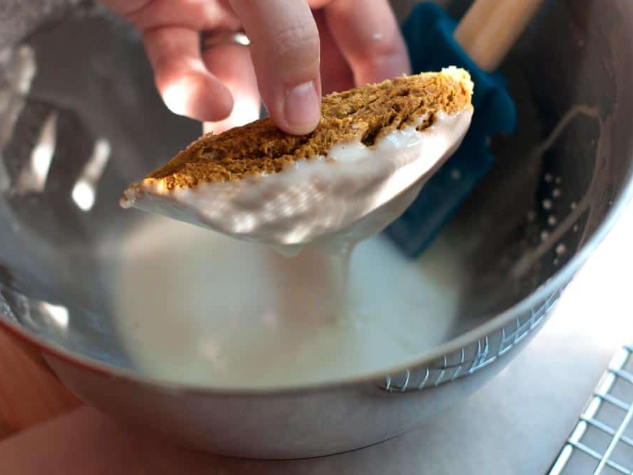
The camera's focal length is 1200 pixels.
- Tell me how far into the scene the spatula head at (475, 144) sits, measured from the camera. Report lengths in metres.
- ~0.400 metres.
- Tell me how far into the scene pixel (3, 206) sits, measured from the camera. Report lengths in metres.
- ~0.382 metres.
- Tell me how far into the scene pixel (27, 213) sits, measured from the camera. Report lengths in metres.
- ~0.390 metres.
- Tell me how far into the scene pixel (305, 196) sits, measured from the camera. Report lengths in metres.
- ~0.321 metres.
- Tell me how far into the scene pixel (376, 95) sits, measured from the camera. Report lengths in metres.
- ~0.335 metres.
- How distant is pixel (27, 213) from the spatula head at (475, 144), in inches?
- ~5.8 inches.
